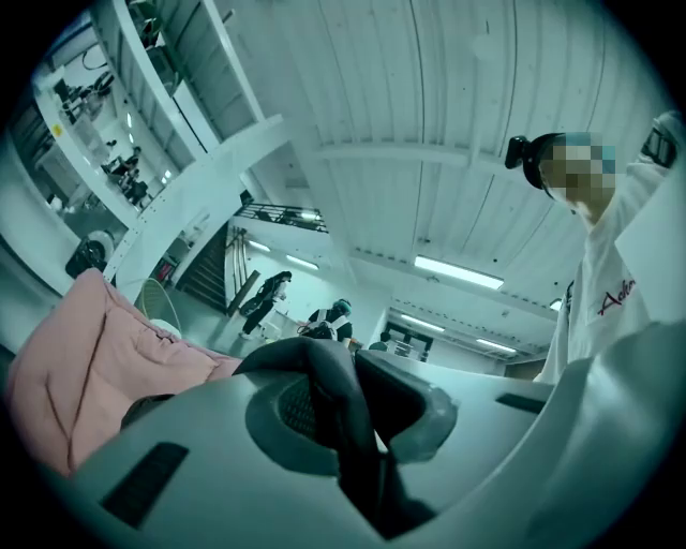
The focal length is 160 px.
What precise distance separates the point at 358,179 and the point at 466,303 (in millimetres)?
3215

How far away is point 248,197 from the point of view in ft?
21.752

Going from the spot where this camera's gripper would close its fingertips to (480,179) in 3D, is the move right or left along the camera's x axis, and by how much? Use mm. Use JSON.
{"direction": "right", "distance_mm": 1309}

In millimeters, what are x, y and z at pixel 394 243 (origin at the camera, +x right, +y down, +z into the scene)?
(830, -456, 2633)

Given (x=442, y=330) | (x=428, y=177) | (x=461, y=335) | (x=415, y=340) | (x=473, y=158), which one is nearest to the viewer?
(x=473, y=158)

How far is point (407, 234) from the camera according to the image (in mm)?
2309

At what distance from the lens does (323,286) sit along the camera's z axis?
4370mm

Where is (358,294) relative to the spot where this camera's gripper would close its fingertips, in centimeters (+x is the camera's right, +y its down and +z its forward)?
(32.6, 54.7, 399.6)

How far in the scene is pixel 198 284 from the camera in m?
2.686

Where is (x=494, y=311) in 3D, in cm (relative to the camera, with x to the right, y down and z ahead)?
(309.1, 84.3, 260.5)

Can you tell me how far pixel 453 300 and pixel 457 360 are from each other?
310.7cm

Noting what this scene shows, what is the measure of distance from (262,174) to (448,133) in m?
6.901

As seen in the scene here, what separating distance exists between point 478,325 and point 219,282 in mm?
6567

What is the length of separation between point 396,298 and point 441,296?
1414 millimetres

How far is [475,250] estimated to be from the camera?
1.863 m

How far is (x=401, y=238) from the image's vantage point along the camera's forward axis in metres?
2.452

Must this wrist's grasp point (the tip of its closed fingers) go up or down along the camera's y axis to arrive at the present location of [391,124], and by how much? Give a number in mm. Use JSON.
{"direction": "up", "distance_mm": 1454}

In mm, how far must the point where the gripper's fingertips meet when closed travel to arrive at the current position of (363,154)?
1818

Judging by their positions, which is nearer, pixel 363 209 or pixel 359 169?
pixel 359 169

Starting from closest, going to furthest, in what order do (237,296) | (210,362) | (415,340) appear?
(210,362), (237,296), (415,340)

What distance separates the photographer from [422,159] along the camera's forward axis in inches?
47.13

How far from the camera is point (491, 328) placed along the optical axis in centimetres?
316.7

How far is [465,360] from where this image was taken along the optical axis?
4350 millimetres

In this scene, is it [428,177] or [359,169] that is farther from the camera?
[359,169]

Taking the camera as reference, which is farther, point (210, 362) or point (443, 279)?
point (443, 279)

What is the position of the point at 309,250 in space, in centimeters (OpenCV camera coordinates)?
(-101.8, -58.0, 445.2)

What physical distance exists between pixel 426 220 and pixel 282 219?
4.516 metres
